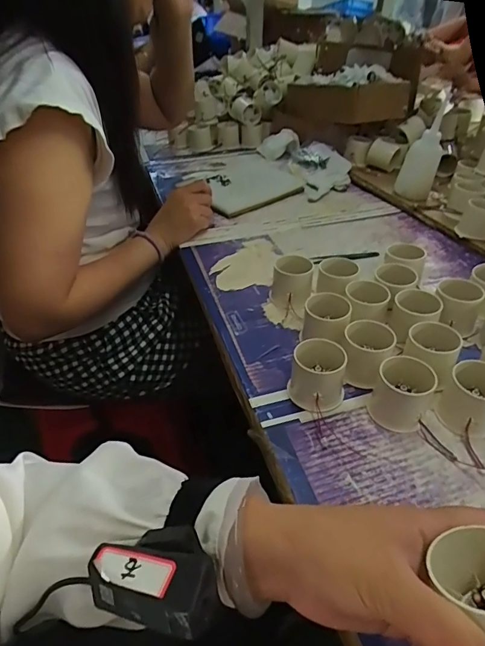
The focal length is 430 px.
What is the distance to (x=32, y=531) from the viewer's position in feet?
0.88

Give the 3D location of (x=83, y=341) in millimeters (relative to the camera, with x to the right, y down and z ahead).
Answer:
(-243, 28, 663)

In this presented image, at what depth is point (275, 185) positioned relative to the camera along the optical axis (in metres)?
0.86

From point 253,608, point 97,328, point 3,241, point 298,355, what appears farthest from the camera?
point 97,328

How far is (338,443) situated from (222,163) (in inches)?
29.28

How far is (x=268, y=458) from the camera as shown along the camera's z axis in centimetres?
39.6

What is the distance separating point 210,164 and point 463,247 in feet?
1.84

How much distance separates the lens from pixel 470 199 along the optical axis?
2.223 ft

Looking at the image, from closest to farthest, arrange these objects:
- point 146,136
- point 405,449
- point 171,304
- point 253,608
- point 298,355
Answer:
point 253,608, point 405,449, point 298,355, point 171,304, point 146,136

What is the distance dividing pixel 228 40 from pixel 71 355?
1719 mm

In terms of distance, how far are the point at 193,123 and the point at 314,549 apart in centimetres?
102.0

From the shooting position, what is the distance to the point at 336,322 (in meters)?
0.46

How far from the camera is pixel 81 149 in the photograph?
1.644 ft

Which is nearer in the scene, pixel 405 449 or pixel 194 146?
pixel 405 449

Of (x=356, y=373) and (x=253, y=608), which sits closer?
(x=253, y=608)

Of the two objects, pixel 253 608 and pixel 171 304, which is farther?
pixel 171 304

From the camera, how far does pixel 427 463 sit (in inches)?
15.09

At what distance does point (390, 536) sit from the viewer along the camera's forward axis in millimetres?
223

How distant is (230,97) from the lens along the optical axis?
3.346ft

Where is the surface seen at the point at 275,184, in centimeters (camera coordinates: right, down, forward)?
(6.7, -27.5, 86.4)

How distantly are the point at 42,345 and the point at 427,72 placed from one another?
175.9cm

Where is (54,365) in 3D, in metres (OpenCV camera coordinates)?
(-0.293, 0.066, 0.679)

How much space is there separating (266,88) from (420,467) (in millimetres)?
917
